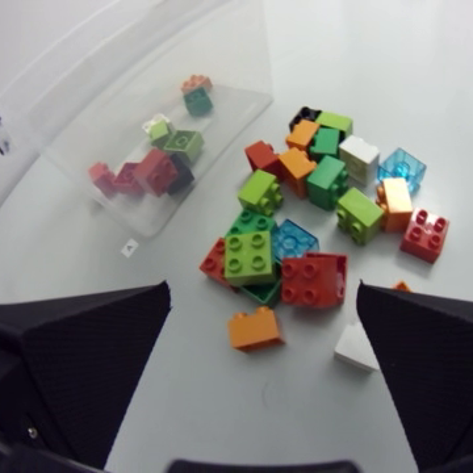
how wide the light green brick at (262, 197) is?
3.6 cm
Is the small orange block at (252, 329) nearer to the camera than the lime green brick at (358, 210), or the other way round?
The small orange block
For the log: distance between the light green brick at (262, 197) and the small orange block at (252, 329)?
10.3 cm
